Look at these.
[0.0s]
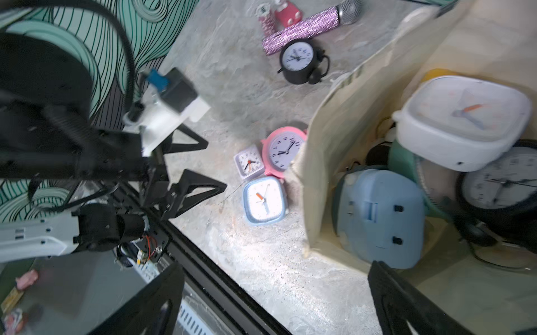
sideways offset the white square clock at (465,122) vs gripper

Right by 200 mm.

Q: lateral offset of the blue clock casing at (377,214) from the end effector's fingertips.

Right by 101 mm.

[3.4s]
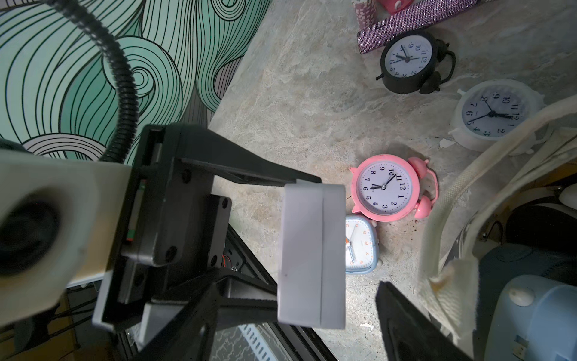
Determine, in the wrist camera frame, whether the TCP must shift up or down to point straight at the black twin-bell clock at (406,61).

Up.

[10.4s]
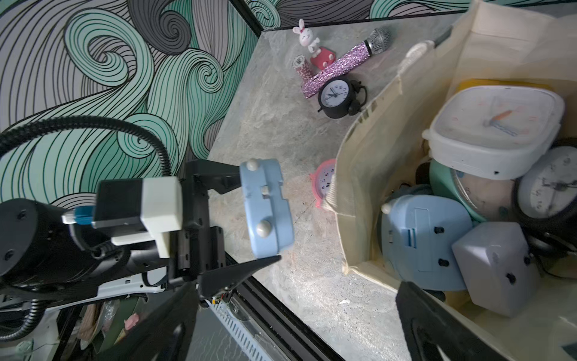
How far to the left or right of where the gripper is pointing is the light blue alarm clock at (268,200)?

Left by 24 mm.

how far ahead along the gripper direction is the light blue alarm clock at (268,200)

96 mm.

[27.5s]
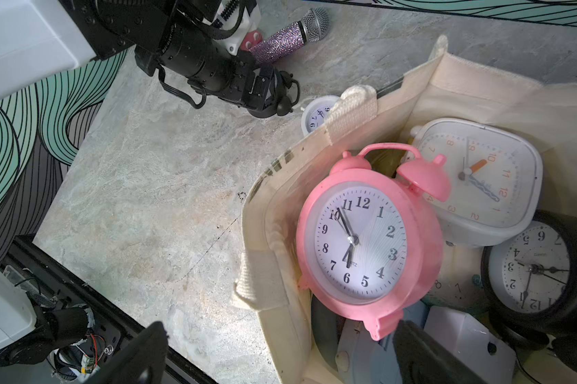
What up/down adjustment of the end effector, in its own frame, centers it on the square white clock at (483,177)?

Up by 21 mm.

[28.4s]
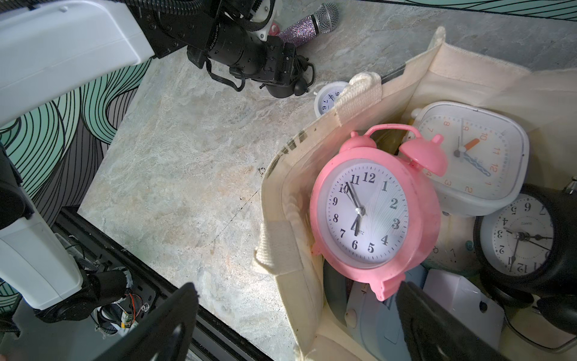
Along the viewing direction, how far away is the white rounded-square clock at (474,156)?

184 mm.

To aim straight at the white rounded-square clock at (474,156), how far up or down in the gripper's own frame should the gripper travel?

Up by 22 mm.

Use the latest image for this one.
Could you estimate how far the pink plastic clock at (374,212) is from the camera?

171 mm.

